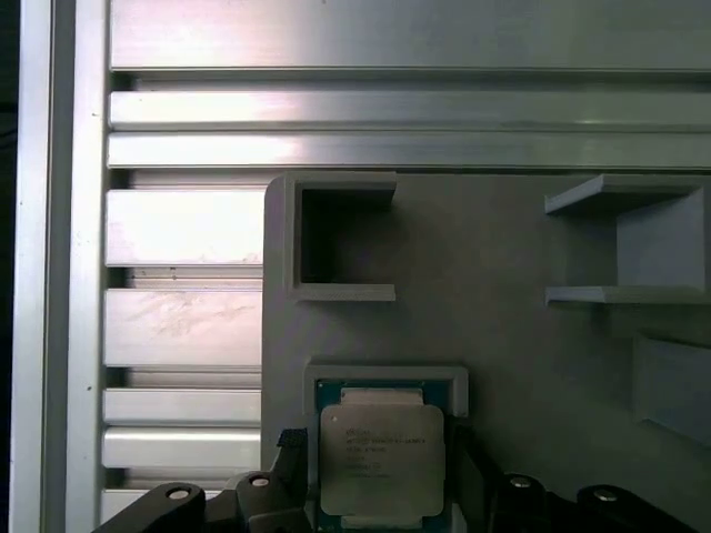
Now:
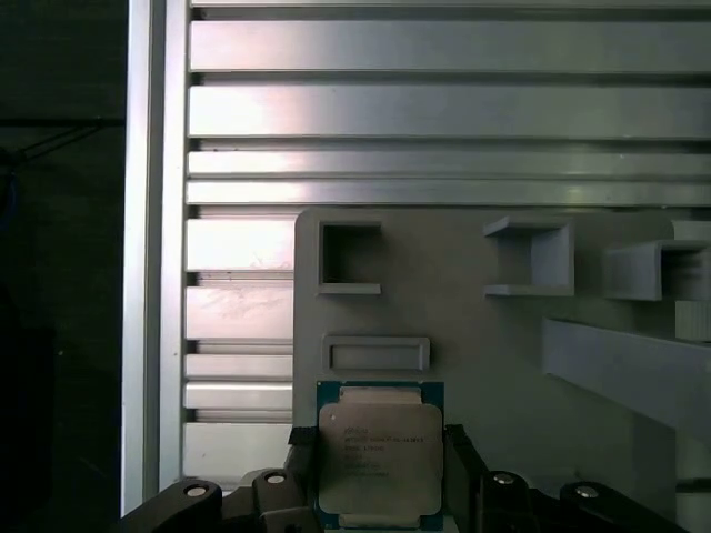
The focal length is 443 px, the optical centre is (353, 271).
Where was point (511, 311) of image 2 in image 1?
[587, 326]
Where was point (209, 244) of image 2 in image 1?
[142, 226]
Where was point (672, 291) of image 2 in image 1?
out of view
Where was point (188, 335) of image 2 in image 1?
[108, 360]
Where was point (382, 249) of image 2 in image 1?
[396, 233]
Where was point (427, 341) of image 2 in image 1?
[463, 372]
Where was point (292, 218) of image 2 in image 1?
[264, 187]
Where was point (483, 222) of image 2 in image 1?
[546, 192]
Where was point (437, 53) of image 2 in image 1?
out of view
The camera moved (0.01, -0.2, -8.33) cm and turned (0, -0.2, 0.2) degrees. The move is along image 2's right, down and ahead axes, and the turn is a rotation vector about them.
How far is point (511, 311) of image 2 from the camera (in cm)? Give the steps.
Match in image 1: (587, 326)
Lens distortion: small
Corrected for the turn = (587, 326) rotated by (0, 0.2, -0.2) degrees = (589, 325)
Parallax in x = 589 − 511 = 78 px
Pixels from centre = 589 − 353 = 236 px
Depth = (focal length × move right − pixels from centre × move ahead) / parallax = (443 × 0.01 − 236 × (-8.33)) / 78 = (4.43 − (-1965.88)) / 78 = 1970.31 / 78 = 25.3 cm
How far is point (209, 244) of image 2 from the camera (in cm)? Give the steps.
Match in image 1: (142, 226)
Lens distortion: small
Corrected for the turn = (142, 226) rotated by (0, 0.2, -0.2) degrees = (144, 227)
Parallax in x = 144 − 209 = -65 px
Pixels from centre = 144 − 353 = -209 px
Depth = (focal length × move right − pixels from centre × move ahead) / parallax = (443 × 0.01 − (-209) × (-8.33)) / (-65) = (4.43 − 1740.97) / (-65) = -1736.54 / (-65) = 26.7 cm
